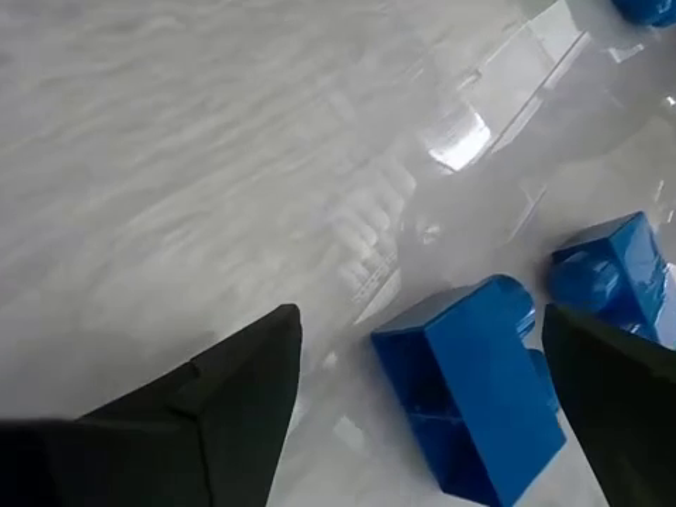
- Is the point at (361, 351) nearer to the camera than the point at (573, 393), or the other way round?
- the point at (573, 393)
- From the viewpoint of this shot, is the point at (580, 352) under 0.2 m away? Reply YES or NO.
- YES
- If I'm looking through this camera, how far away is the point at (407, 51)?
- 0.206 m
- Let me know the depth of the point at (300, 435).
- 0.142 m
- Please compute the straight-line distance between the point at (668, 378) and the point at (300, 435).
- 0.106 m
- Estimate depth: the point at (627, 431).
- 0.072 m
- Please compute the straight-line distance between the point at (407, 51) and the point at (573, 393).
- 0.170 m
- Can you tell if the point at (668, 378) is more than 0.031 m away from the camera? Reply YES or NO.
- YES
